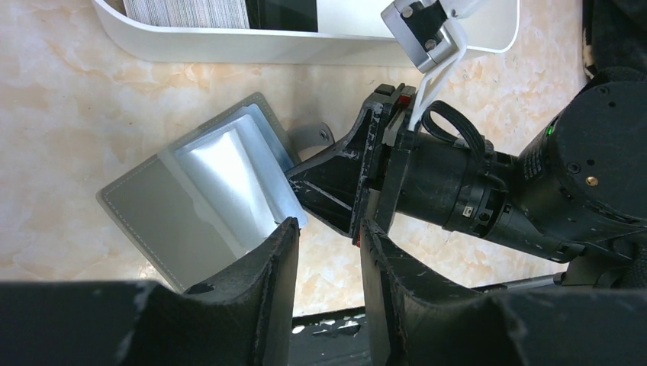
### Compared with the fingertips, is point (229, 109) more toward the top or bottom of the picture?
top

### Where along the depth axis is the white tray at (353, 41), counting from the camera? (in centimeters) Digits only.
23.2

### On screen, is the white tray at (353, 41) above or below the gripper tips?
above

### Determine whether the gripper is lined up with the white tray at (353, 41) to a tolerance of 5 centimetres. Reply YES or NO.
YES

